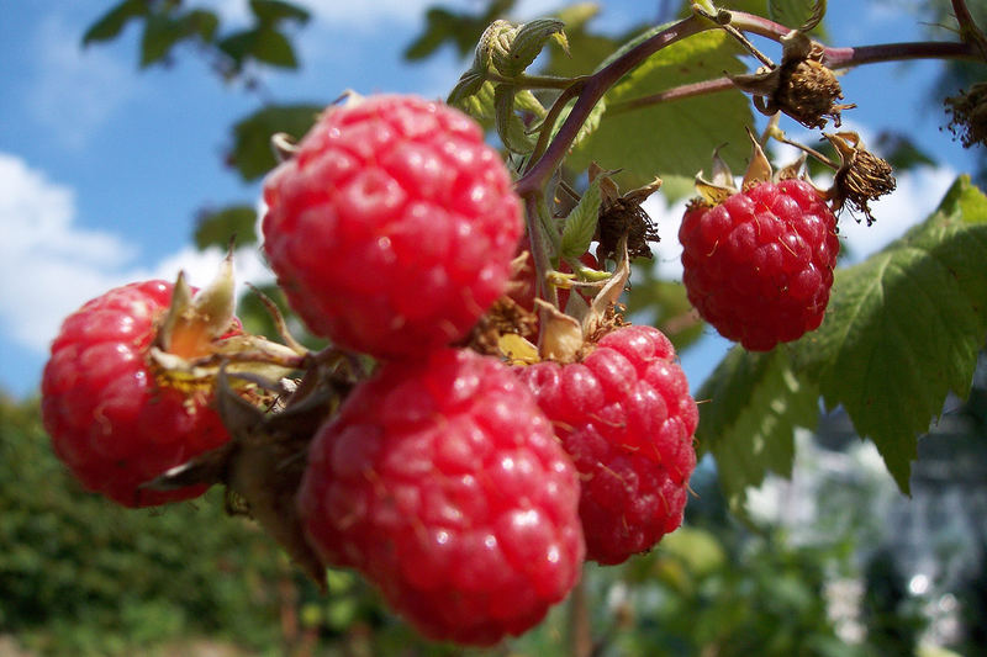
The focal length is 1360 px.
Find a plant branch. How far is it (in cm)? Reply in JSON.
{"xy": [829, 59], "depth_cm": 12.9}
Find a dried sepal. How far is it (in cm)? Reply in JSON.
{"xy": [264, 464], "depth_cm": 9.6}
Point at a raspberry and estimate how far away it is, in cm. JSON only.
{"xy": [447, 497], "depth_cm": 8.9}
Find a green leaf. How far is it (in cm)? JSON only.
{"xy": [670, 120], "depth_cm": 16.6}
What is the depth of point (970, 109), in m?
0.13
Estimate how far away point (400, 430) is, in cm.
9.0
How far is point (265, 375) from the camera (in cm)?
10.3
